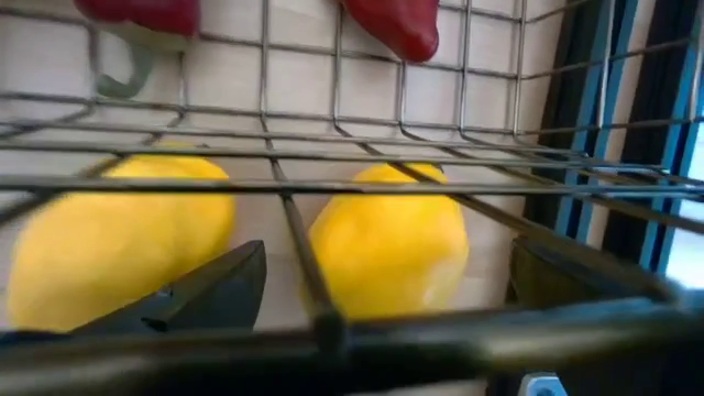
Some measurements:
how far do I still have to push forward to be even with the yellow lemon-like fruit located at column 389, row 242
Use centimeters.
0.6
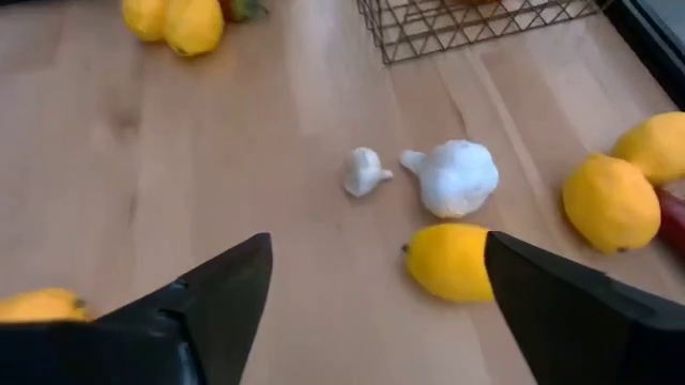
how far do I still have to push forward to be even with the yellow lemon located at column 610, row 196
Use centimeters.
11.6
